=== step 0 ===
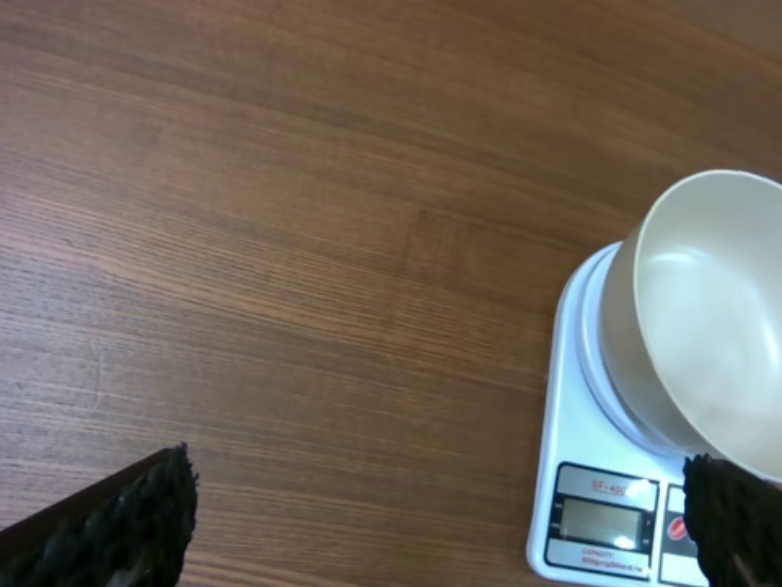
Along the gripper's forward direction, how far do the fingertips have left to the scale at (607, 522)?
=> 139 millimetres
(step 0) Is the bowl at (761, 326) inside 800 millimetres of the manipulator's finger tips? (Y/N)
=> Y
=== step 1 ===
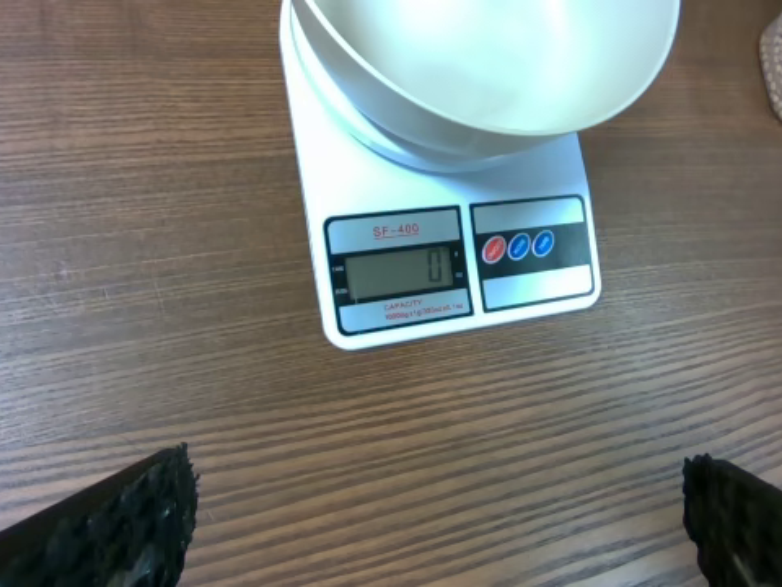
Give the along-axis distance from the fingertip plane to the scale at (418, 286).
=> 161 millimetres
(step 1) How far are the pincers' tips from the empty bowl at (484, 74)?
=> 220 millimetres
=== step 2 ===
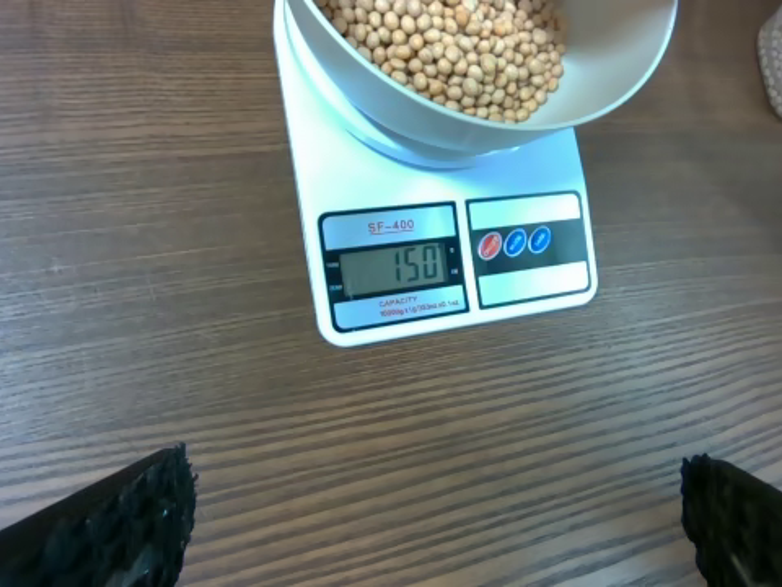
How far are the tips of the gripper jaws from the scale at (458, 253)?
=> 177 millimetres
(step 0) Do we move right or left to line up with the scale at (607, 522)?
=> right
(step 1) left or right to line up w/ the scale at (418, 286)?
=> left
